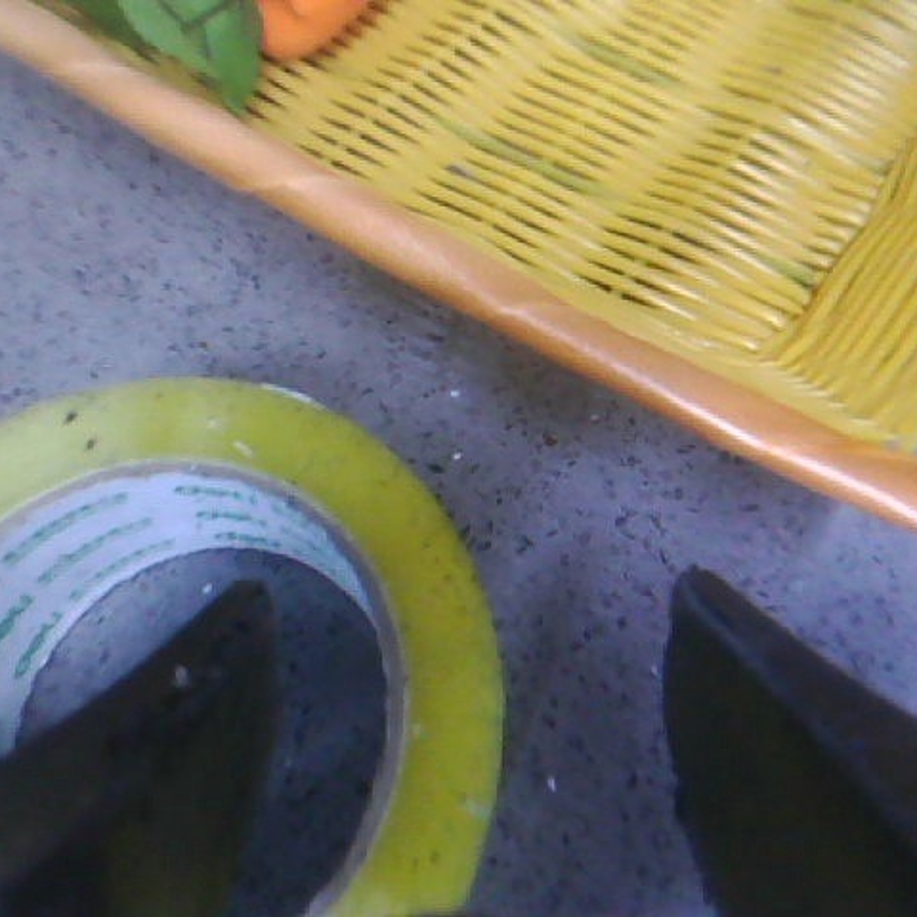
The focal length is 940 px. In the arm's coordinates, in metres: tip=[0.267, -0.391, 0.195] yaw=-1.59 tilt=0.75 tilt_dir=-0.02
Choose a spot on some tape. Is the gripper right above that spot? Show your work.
Tape: pixel (104, 486)
Going straight down, the gripper lands at: (457, 705)
Error right in the image ≈ -0.058 m
Error up in the image ≈ 0.033 m
Image right, in the arm's axes = (cos(yaw), sin(yaw)) = (cos(-1.59), sin(-1.59)) = (-0.019, -1.000)
Image up, in the arm's axes = (-sin(yaw), cos(yaw)) = (1.000, -0.019)
Move = error right · image right + error up · image up = -0.058 · (-0.019, -1.000) + 0.033 · (1.000, -0.019) = (0.034, 0.057) m
Goal = tip + move = (0.267, -0.391) + (0.034, 0.057) = (0.301, -0.334) m
Distance to move = √(0.034² + 0.057²) = 0.066 m
Lined up (within 0.02 m)? 0.066 ≥ 0.02, so no
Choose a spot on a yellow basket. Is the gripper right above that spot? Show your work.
Yellow basket: pixel (774, 214)
Going straight down, the gripper lands at: (457, 705)
Error right in the image ≈ 0.075 m
Error up in the image ≈ 0.120 m
Image right, in the arm's axes = (cos(yaw), sin(yaw)) = (cos(-1.59), sin(-1.59)) = (-0.019, -1.000)
Image up, in the arm's axes = (-sin(yaw), cos(yaw)) = (1.000, -0.019)
Move = error right · image right + error up · image up = 0.075 · (-0.019, -1.000) + 0.120 · (1.000, -0.019) = (0.119, -0.077) m
Goal = tip + move = (0.267, -0.391) + (0.119, -0.077) = (0.386, -0.468) m
Distance to move = √(0.119² + (-0.077)²) = 0.142 m
Lined up (within 0.02 m)? 0.142 ≥ 0.02, so no
